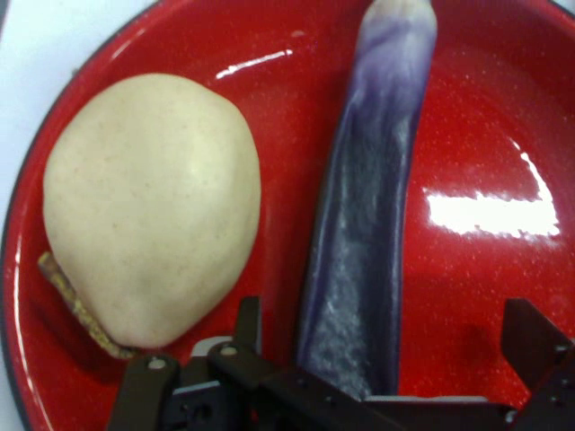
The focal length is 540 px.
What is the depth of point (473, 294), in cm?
21.4
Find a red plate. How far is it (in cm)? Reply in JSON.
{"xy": [490, 229], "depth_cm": 22.1}
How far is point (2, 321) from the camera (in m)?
0.19
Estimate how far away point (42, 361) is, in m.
0.19
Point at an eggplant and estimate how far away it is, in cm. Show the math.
Location: (350, 312)
Edges: (320, 191), (405, 200)
Apparent size = √((405 − 320)² + (200 − 191)²) = 85 px
Real size ≈ 2.9 cm
Distance from the camera = focal length × real size ÷ apparent size = 540 × 2.9 ÷ 85 = 18.4 cm
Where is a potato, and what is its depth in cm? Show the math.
Location: (153, 188)
Edges: (66, 274), (247, 126)
Apparent size = √((247 − 66)² + (274 − 126)²) = 234 px
Real size ≈ 7.9 cm
Distance from the camera = focal length × real size ÷ apparent size = 540 × 7.9 ÷ 234 = 18.2 cm
